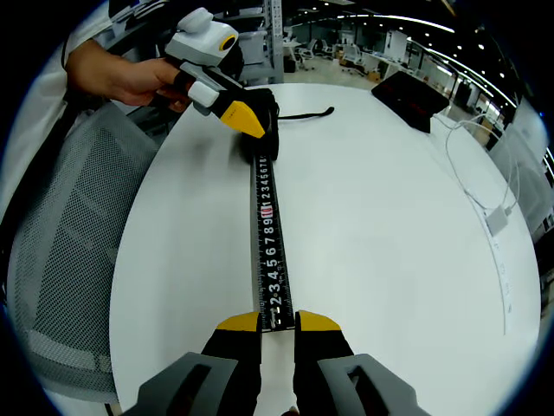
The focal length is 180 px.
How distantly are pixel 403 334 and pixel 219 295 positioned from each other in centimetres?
17.7

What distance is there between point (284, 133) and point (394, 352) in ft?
1.055

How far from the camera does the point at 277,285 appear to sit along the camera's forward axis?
0.386 ft

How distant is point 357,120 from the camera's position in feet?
0.987

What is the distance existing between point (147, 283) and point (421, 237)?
0.311m

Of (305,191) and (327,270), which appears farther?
(305,191)

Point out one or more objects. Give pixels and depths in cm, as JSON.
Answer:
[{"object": "blade", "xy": [268, 233], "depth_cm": 13.8}]

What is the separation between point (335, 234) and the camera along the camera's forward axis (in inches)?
6.89

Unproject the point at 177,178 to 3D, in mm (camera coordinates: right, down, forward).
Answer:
(-144, -59, 225)

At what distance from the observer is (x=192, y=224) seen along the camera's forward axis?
0.607ft

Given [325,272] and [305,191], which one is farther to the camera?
[305,191]

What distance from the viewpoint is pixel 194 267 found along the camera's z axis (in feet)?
0.523

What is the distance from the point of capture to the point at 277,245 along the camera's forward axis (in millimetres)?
133

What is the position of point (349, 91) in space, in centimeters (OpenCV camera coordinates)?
(20.3, -37.7, 40.7)

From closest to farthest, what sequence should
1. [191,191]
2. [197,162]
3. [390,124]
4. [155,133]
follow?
1. [191,191]
2. [197,162]
3. [390,124]
4. [155,133]

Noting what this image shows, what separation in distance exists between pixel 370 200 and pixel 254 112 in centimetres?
17.0

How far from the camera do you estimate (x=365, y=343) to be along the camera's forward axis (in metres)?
0.119

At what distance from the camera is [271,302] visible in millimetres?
112
